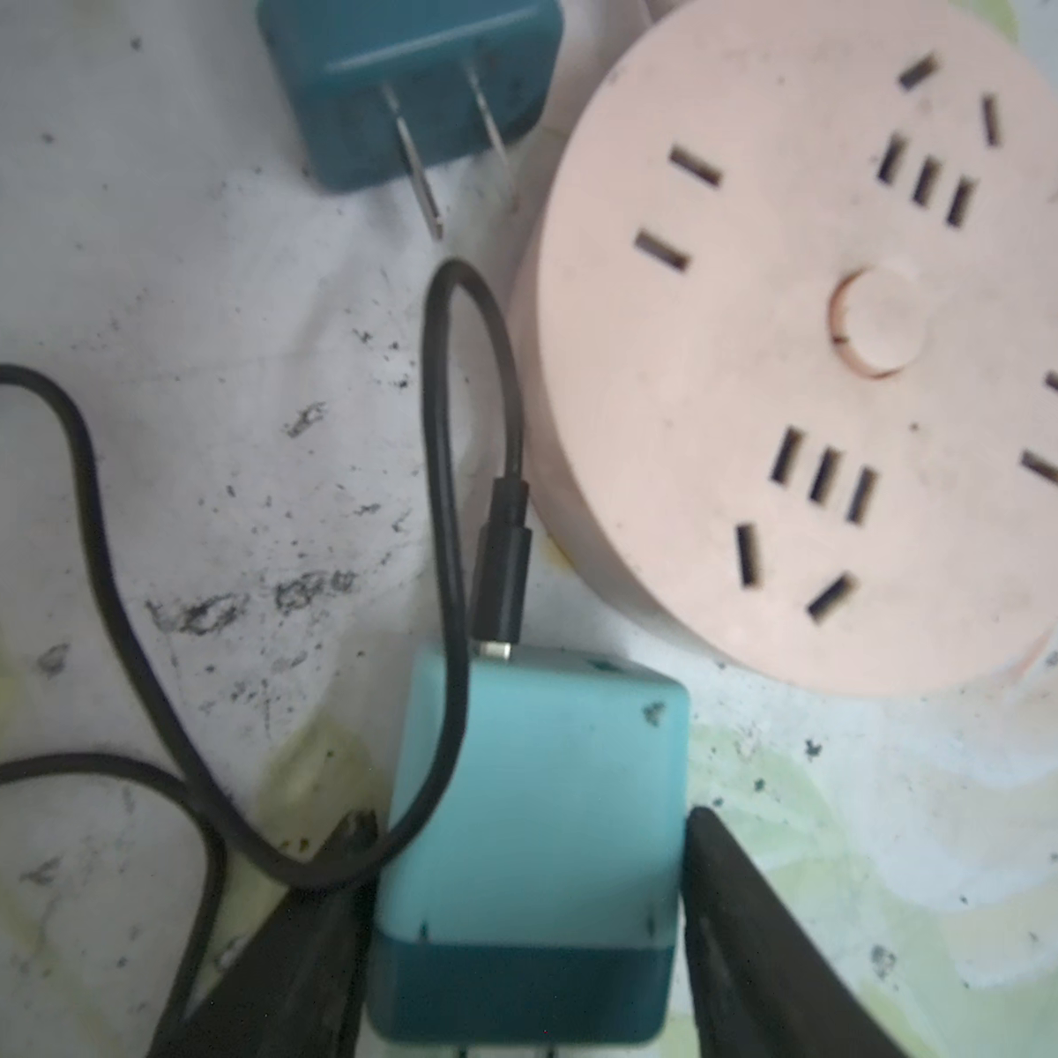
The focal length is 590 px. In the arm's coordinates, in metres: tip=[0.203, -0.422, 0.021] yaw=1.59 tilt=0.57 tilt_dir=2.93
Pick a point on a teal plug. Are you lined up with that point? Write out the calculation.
Teal plug: pixel (526, 901)
Going straight down, the gripper lands at: (527, 852)
Error right in the picture ≈ -0.003 m
Error up in the picture ≈ 0.003 m
Picture right, in the arm's axes = (cos(yaw), sin(yaw)) = (cos(1.59), sin(1.59)) = (-0.019, 1.000)
Picture up, in the arm's axes = (-sin(yaw), cos(yaw)) = (-1.000, -0.019)
Move = error right * picture right + error up * picture up = -0.003 * (-0.019, 1.000) + 0.003 * (-1.000, -0.019) = (-0.003, -0.003) m
Target = tip + move = (0.203, -0.422) + (-0.003, -0.003) = (0.200, -0.425) m
Length of the move = sqrt((-0.003)^2 + (-0.003)^2) = 0.004 m
Lined up (within 0.02 m)? 0.004 < 0.02, so yes
